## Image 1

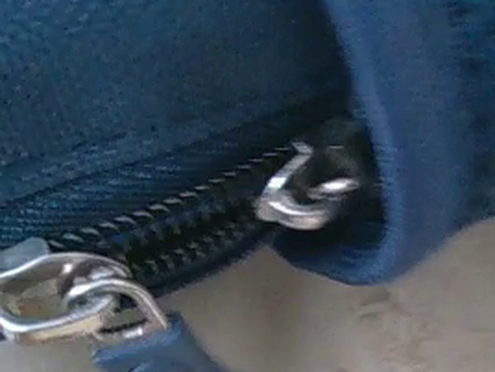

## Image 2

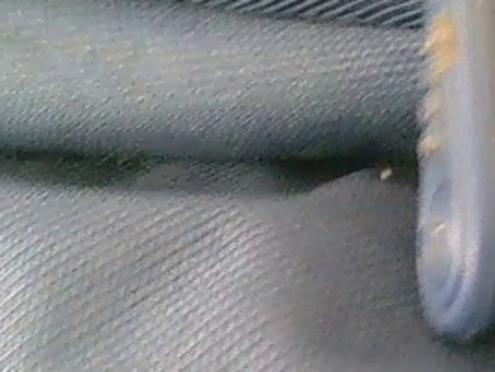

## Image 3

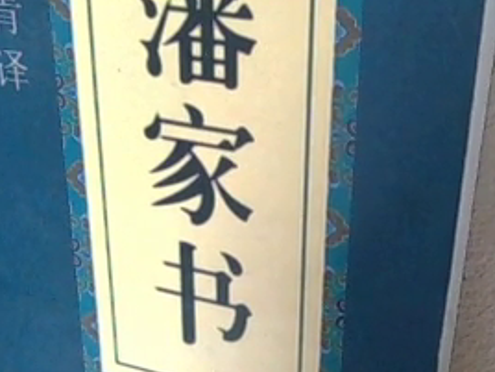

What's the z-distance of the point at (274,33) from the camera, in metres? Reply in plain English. Somewhere near 0.071 m.
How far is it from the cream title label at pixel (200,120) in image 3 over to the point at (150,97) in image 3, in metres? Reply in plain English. Just about 0.006 m.
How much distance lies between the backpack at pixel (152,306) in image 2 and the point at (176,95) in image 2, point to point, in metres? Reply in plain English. Straight line: 0.025 m.
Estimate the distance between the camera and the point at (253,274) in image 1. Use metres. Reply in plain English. Maybe 0.235 m.
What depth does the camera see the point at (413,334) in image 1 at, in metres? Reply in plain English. Roughly 0.188 m from the viewpoint.
